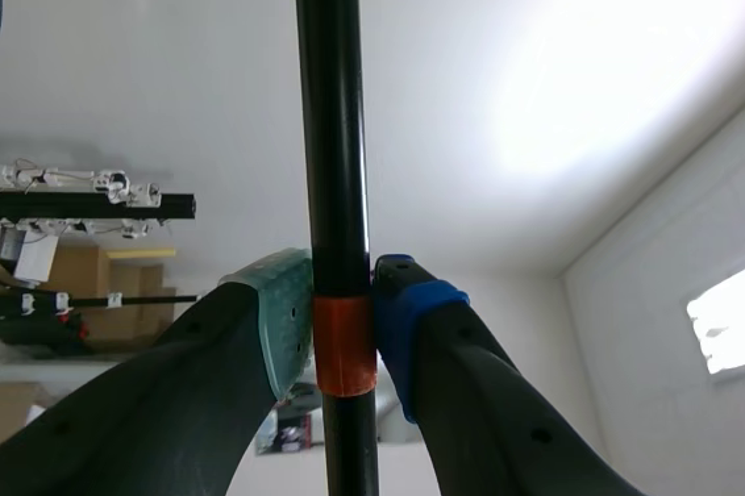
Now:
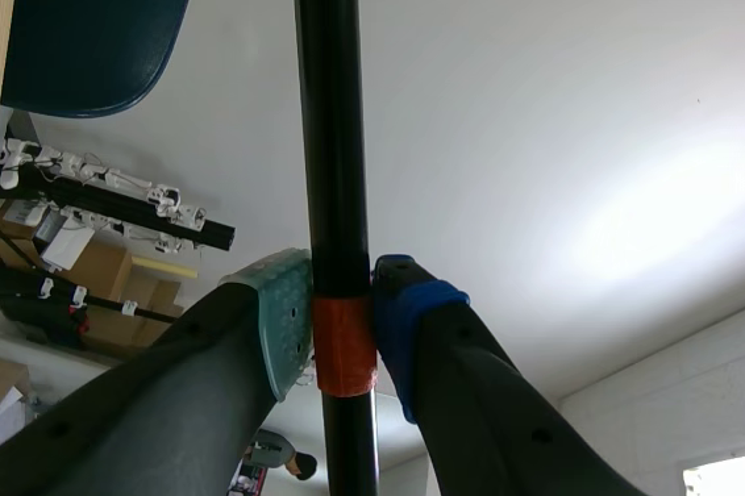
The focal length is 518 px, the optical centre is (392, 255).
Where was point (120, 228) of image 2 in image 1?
[81, 226]
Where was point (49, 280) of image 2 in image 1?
[27, 296]
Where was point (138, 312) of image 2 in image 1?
[128, 301]
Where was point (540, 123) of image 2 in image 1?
out of view
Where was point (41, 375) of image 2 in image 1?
[58, 388]
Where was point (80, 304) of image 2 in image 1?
[67, 309]
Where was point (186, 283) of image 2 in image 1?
[168, 263]
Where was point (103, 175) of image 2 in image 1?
[42, 177]
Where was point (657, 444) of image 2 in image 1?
[658, 287]
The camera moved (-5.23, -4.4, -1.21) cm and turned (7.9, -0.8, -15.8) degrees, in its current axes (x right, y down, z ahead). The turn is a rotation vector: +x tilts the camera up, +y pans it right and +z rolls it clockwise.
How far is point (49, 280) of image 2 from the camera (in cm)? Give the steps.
In image 1: (27, 296)
Lens distortion: small
Without the rotation = (27, 296) rotated by (-7.9, 0.8, 15.8) degrees = (28, 267)
Parallax in x = 28 - 49 = -21 px
Pixels from centre = 28 - 392 = -364 px
Depth = (focal length · move right - pixels from centre · move ahead) / parallax = (518 · (-5.23) - (-364) · (-1.21)) / (-21) = (-2709.14 - 440.44) / (-21) = -3149.58 / (-21) = 150.0 cm
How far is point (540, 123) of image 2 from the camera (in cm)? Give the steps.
In image 1: out of view, so can't triangulate
Estimated depth ≈ 128.5 cm
